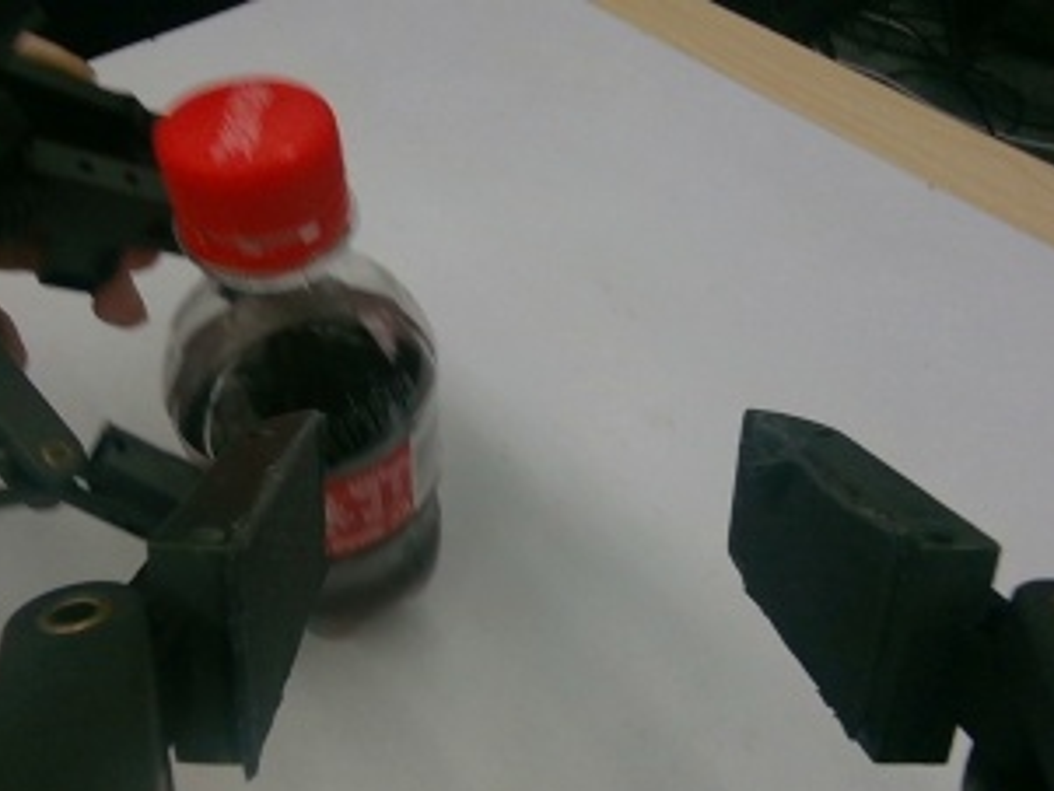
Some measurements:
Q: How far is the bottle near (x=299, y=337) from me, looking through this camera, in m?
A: approximately 0.146 m
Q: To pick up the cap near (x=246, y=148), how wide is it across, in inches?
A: approximately 1.1 in
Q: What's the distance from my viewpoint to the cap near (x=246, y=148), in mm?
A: approximately 119 mm
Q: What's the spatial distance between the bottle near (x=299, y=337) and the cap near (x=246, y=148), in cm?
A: approximately 3.8 cm
